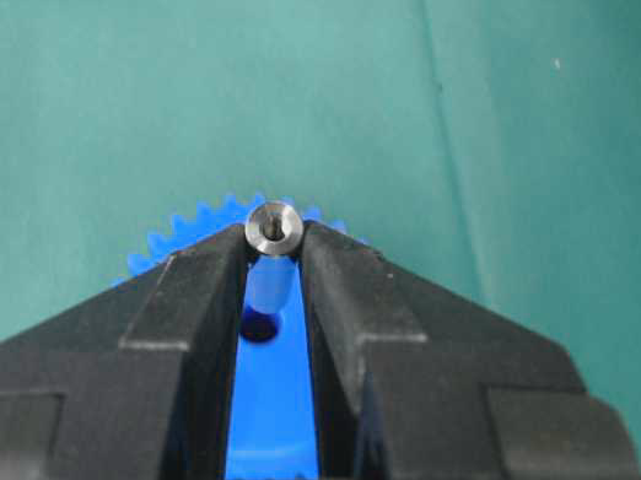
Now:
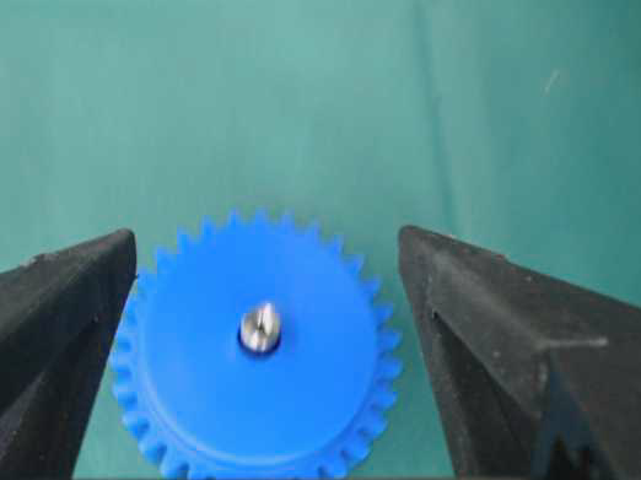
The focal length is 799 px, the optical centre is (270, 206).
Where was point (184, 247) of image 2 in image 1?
[181, 232]
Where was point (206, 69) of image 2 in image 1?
[205, 56]
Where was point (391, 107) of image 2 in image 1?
[391, 94]
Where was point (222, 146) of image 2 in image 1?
[221, 134]
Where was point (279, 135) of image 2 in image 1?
[278, 123]
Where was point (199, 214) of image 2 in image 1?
[197, 202]
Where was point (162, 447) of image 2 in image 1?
hidden
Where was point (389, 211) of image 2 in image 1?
[390, 199]
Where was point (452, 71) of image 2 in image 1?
[453, 59]
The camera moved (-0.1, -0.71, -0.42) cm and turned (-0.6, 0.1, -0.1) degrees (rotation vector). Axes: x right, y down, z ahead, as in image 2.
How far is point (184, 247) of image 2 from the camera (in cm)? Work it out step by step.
Same point in image 1: (181, 232)
Lens distortion: small
Corrected for the turn = (181, 232) rotated by (0.6, -0.1, 0.1) degrees = (180, 223)
Shift in y = 223 - 247 = -24 px
Pixels from centre = 223 - 206 = 17 px
Depth = (focal length * move down - pixels from centre * move ahead) / shift = (799 * (-0.71) - 17 * (-0.42)) / (-24) = (-567.29 - (-7.14)) / (-24) = -560.15 / (-24) = 23.3 cm
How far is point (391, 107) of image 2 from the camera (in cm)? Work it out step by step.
Same point in image 1: (391, 94)
Lens distortion: small
Corrected for the turn = (391, 94) rotated by (0.6, -0.1, 0.1) degrees = (390, 86)
Shift in y = 86 - 107 = -21 px
Pixels from centre = 86 - 206 = -120 px
Depth = (focal length * move down - pixels from centre * move ahead) / shift = (799 * (-0.71) - (-120) * (-0.42)) / (-21) = (-567.29 - 50.4) / (-21) = -617.69 / (-21) = 29.4 cm
